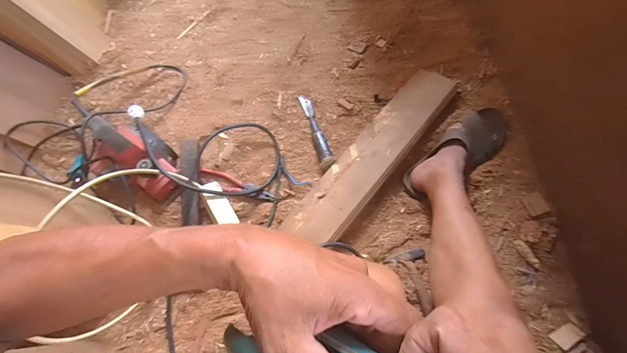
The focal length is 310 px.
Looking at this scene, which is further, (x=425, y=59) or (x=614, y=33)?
(x=425, y=59)

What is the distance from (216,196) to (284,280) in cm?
52.2

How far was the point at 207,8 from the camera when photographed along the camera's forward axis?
104.5 cm

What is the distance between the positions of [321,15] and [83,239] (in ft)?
3.359

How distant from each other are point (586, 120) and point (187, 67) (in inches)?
39.48

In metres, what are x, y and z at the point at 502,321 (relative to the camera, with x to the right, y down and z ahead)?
(0.229, 0.176, 0.376)

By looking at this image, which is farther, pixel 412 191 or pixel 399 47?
pixel 399 47

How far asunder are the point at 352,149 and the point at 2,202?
700mm

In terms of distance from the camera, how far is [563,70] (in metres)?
0.681

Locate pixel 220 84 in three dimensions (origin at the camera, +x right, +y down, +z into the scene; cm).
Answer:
(-26.8, -26.5, 89.4)

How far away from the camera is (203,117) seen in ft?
2.796

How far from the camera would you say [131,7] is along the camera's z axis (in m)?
1.065

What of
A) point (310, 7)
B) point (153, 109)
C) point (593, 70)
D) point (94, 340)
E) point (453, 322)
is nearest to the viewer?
point (453, 322)

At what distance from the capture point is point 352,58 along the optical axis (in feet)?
3.046

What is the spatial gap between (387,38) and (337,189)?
1.757ft

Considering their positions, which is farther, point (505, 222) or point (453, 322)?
point (505, 222)

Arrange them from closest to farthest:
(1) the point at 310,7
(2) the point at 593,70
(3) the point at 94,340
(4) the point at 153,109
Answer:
1. (3) the point at 94,340
2. (2) the point at 593,70
3. (4) the point at 153,109
4. (1) the point at 310,7

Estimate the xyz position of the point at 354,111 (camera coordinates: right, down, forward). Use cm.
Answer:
(11.1, -17.7, 84.4)

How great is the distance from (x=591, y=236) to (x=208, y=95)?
0.931 m

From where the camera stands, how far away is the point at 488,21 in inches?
33.03

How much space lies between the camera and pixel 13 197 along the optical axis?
0.590 meters

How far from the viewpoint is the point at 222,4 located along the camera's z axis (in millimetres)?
1060

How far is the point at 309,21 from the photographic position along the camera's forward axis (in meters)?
1.027
